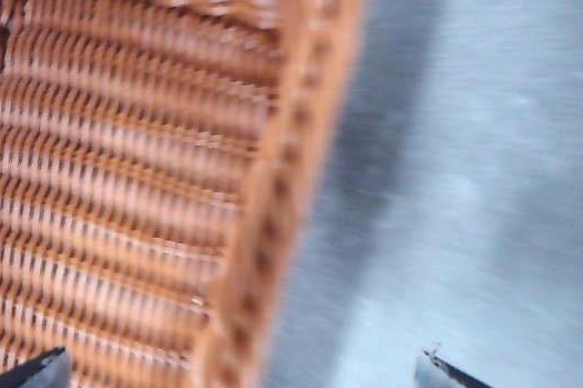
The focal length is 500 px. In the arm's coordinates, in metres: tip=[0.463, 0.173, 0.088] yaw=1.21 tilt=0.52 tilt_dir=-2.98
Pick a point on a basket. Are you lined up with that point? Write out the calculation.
Basket: at (105, 159)
Spot straight below the gripper: (265, 355)
Error right in the image ≈ -0.079 m
Error up in the image ≈ 0.074 m
Image right, in the arm's axes = (cos(yaw), sin(yaw)) = (cos(1.21), sin(1.21)) = (0.353, 0.936)
Image up, in the arm's axes = (-sin(yaw), cos(yaw)) = (-0.936, 0.353)
Move = error right × image right + error up × image up = -0.079 × (0.353, 0.936) + 0.074 × (-0.936, 0.353) = (-0.097, -0.048) m
Goal = tip + move = (0.463, 0.173) + (-0.097, -0.048) = (0.366, 0.125) m
Length of the move = √((-0.097)² + (-0.048)²) = 0.108 m
Lined up (within 0.02 m)? 0.108 ≥ 0.02, so no
